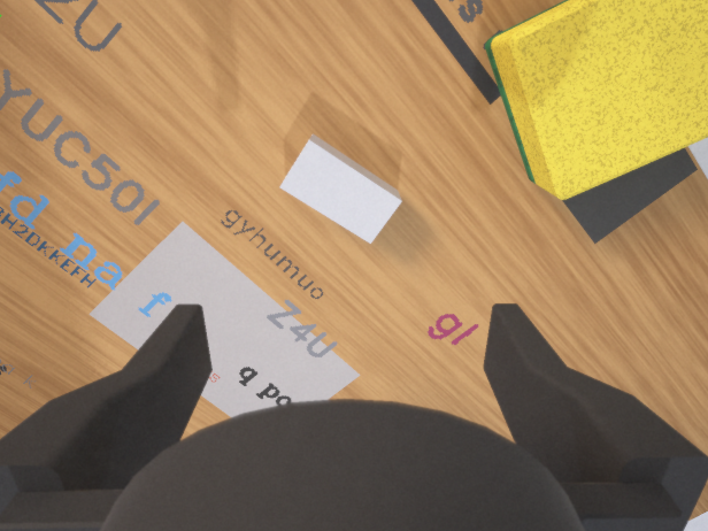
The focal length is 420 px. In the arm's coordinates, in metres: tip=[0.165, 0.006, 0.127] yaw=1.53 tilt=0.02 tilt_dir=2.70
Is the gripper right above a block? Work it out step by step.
Block: pixel (341, 190)
Going straight down, the gripper lands at: (349, 246)
Gap right in the image ≈ -0.003 m
Gap up in the image ≈ 0.030 m
Image right, in the arm's axes = (cos(yaw), sin(yaw)) = (cos(1.53), sin(1.53)) = (0.041, 0.999)
Image up, in the arm's axes = (-sin(yaw), cos(yaw)) = (-0.999, 0.041)
Move = gap right × image right + gap up × image up = -0.003 × (0.041, 0.999) + 0.030 × (-0.999, 0.041) = (-0.030, -0.002) m
New position = tip + move = (0.165, 0.006) + (-0.030, -0.002) = (0.135, 0.004) m
Distance to move = √((-0.030)² + (-0.002)²) = 0.030 m
Lined up (within 0.02 m)? 0.030 ≥ 0.02, so no
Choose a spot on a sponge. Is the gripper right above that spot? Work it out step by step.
Sponge: pixel (644, 60)
Going straight down, the gripper lands at: (349, 246)
Gap right in the image ≈ 0.093 m
Gap up in the image ≈ 0.076 m
Image right, in the arm's axes = (cos(yaw), sin(yaw)) = (cos(1.53), sin(1.53)) = (0.041, 0.999)
Image up, in the arm's axes = (-sin(yaw), cos(yaw)) = (-0.999, 0.041)
Move = gap right × image right + gap up × image up = 0.093 × (0.041, 0.999) + 0.076 × (-0.999, 0.041) = (-0.072, 0.096) m
New position = tip + move = (0.165, 0.006) + (-0.072, 0.096) = (0.093, 0.102) m
Distance to move = √((-0.072)² + 0.096²) = 0.120 m
Lined up (within 0.02 m)? 0.120 ≥ 0.02, so no
